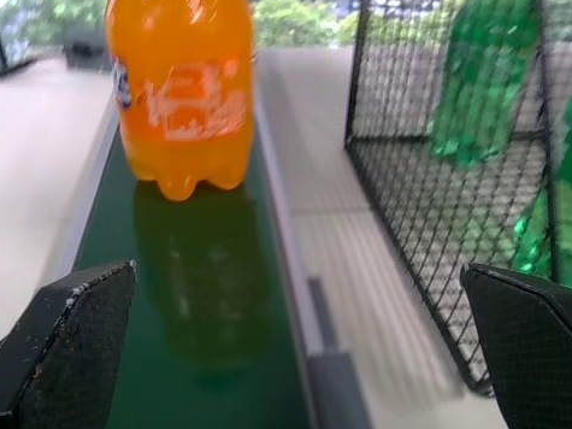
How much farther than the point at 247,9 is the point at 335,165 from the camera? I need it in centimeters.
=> 18.0 cm.
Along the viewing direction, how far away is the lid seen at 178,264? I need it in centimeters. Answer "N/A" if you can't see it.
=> N/A
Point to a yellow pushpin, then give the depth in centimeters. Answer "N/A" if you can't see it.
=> N/A
